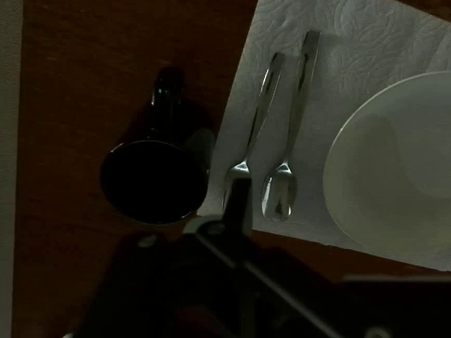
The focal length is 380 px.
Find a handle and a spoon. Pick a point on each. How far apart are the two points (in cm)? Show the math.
Handle: at (168, 84), depth ~ 30.0 cm
Spoon: at (279, 188), depth ~ 41.3 cm
Gap across the image ~ 12.7 cm
Depth gap = 41.3 - 30.0 = 11.3 cm
Total distance = sqrt(gap across the image**2 + depth gap**2) = sqrt(12.7**2 + 11.3**2) = 17.0 cm
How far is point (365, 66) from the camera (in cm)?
36.3
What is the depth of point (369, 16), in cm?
34.4
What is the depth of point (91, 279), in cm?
46.5
